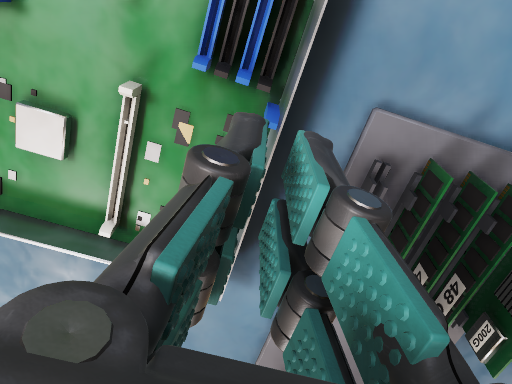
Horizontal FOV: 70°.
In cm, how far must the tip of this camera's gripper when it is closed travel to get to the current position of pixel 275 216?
0.9

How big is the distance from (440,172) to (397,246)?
2.13 inches

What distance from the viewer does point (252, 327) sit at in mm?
310

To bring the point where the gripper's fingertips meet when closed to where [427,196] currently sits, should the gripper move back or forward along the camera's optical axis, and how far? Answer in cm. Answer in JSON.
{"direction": "forward", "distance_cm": 9.1}

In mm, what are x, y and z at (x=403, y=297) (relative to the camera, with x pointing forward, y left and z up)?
(62, -25, -18)

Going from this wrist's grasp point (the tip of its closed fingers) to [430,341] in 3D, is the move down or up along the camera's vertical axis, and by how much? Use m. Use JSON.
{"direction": "down", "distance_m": 0.019}

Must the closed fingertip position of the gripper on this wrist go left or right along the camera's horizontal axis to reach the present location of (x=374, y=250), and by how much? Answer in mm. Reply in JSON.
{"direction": "right", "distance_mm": 21}

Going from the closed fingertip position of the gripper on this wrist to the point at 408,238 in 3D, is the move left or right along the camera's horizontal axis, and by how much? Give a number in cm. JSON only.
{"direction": "right", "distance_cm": 9.3}

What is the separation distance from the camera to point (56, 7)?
0.198 meters

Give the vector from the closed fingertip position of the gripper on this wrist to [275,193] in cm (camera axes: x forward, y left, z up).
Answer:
(12.3, -1.1, 0.3)

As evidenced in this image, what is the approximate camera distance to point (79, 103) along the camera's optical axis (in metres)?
0.221

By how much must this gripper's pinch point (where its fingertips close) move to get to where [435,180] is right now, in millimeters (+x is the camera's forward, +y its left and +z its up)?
(85, -104, 11)

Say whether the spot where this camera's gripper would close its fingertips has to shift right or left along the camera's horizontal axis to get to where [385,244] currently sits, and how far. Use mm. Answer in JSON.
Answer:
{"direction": "right", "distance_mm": 25}

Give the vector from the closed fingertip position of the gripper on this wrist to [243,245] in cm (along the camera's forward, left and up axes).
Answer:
(14.3, 1.2, -3.6)

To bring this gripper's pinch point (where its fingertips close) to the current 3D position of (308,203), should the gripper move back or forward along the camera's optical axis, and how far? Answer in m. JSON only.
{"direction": "back", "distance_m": 0.032}

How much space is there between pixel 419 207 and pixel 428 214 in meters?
0.010

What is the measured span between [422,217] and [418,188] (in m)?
0.023

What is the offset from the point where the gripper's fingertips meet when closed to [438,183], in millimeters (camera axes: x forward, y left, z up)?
(81, -103, 9)

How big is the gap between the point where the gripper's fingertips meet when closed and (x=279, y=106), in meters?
0.100

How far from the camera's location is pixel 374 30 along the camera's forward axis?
20.4 cm
